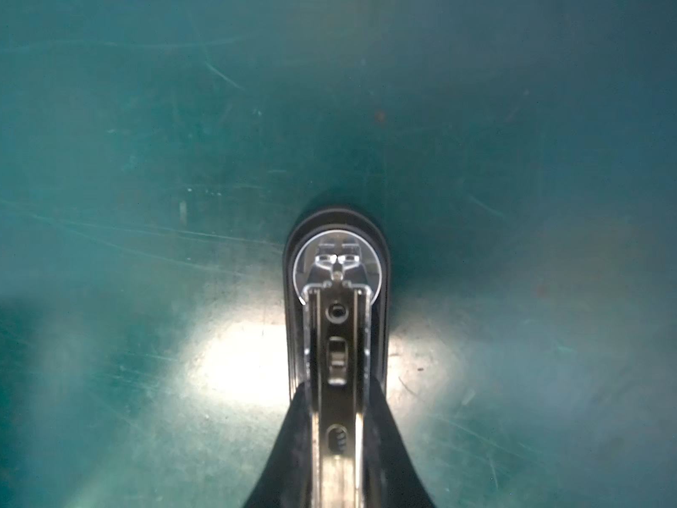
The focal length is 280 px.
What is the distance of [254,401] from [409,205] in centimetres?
9.7

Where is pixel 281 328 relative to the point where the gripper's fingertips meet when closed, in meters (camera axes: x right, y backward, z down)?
(-0.018, -0.014, -0.017)

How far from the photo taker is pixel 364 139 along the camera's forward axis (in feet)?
0.30

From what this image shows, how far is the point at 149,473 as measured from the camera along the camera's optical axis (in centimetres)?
13.6

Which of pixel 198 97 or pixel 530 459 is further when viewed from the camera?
pixel 530 459

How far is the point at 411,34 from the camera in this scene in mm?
82

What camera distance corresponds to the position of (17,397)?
128 millimetres

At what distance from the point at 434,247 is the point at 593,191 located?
5.1 cm

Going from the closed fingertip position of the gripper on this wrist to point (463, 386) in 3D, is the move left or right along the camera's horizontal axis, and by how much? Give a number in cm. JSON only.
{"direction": "right", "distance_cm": 5.2}

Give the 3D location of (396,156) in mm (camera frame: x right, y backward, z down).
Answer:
(19, -91, -30)

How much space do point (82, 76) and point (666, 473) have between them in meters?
0.25

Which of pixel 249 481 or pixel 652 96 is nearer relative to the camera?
pixel 652 96

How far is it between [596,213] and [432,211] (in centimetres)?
5.1

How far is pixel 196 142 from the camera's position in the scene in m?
0.09

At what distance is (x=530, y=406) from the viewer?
0.12 metres

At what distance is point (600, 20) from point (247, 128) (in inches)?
4.24

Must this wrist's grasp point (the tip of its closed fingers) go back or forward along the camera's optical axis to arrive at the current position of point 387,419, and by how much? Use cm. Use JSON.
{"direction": "back", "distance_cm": 2.0}

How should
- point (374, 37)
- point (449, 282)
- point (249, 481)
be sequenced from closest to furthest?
point (374, 37)
point (449, 282)
point (249, 481)

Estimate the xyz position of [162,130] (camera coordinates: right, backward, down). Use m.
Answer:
(-0.060, -0.093, -0.040)

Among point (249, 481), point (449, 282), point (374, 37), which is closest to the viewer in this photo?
point (374, 37)

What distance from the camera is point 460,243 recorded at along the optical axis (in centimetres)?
9.9

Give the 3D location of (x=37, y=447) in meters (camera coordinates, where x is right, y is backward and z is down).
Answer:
(-0.141, -0.135, 0.085)

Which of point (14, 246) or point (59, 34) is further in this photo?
point (14, 246)

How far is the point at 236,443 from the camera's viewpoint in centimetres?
12.8

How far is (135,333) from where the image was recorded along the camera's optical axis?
115mm

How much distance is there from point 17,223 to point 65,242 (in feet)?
0.06

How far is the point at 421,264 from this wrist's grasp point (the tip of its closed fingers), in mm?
53
